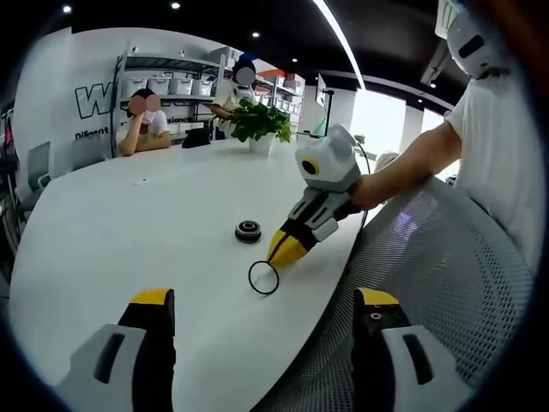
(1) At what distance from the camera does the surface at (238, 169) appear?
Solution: 66.6 cm
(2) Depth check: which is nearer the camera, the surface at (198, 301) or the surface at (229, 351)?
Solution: The surface at (229, 351)
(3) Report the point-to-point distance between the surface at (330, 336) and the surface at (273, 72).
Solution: 508.2 cm
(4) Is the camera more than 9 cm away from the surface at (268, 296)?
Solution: Yes
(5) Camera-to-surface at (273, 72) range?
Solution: 368.7 cm
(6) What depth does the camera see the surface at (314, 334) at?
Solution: 16.5 cm
